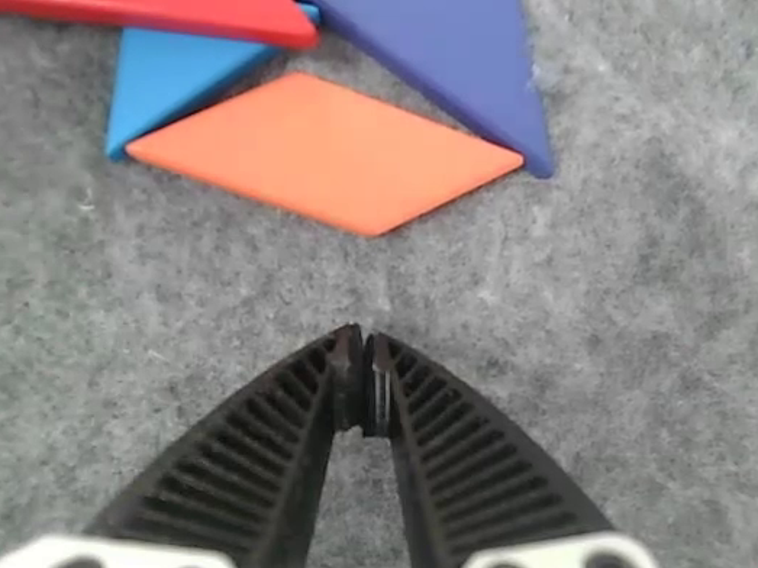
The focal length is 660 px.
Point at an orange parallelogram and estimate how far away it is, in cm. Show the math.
Location: (321, 149)
Opposite edges: (304, 214), (347, 87)
Size in pixels = sqrt((347 - 304)**2 + (214 - 87)**2) = 134 px
Real size ~ 2.7 cm
Depth = focal length * real size / size in pixels = 660 * 2.7 / 134 = 13.3 cm
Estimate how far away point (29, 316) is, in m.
0.13
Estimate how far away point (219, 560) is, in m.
0.07
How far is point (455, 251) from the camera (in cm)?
14.1
